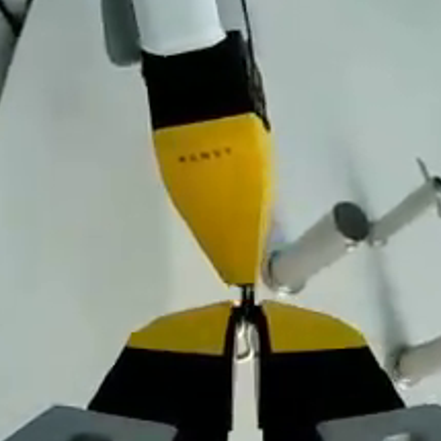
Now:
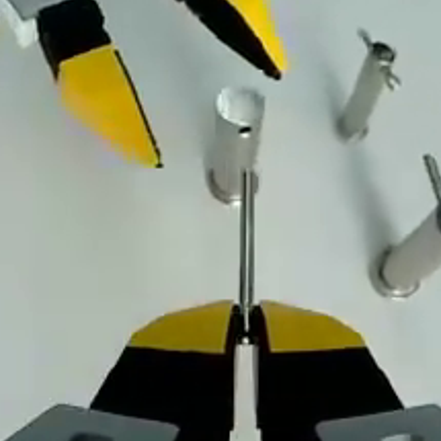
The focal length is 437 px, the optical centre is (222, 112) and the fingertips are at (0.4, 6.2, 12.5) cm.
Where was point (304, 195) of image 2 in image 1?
[339, 290]
